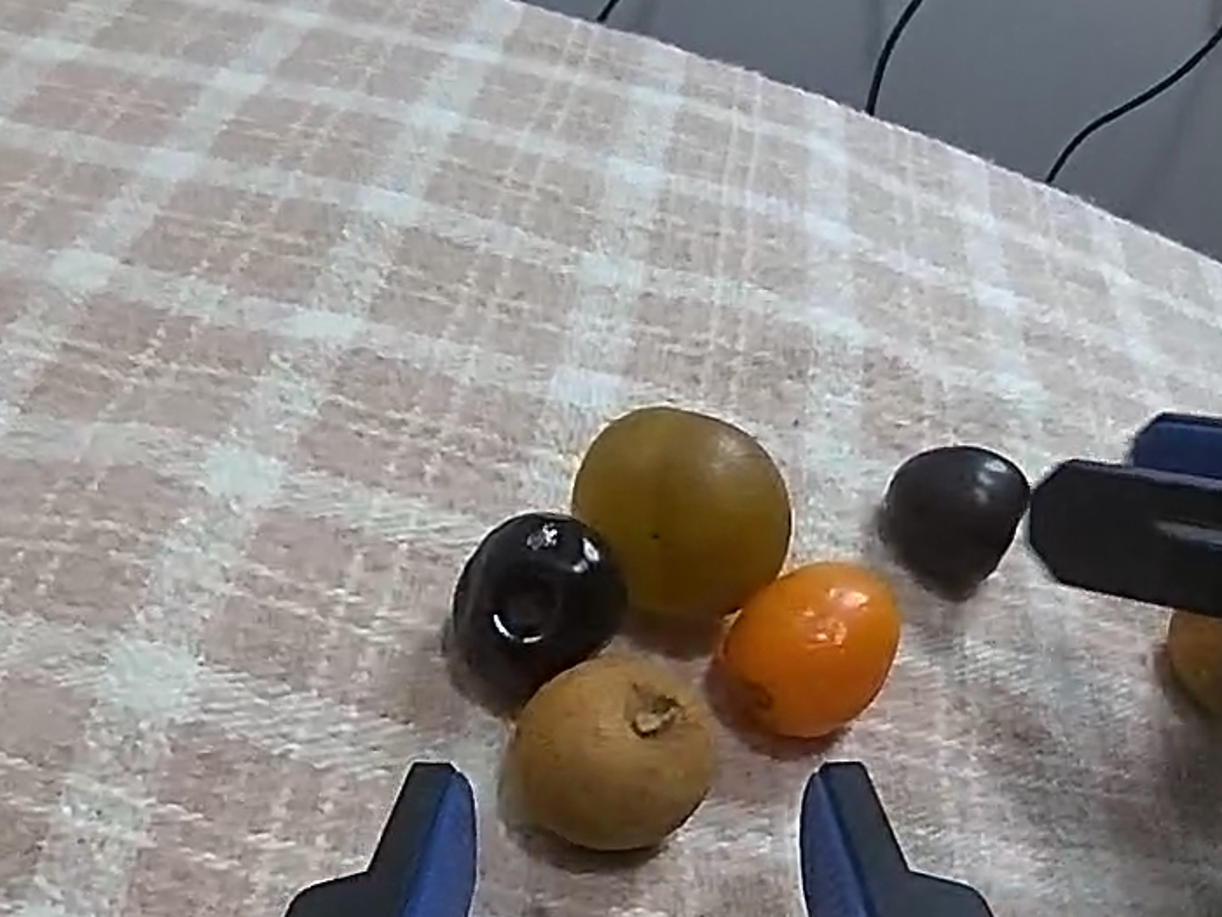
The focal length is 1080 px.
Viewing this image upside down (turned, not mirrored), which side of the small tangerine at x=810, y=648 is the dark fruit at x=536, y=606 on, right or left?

right

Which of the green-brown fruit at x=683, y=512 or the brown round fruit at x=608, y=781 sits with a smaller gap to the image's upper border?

the green-brown fruit

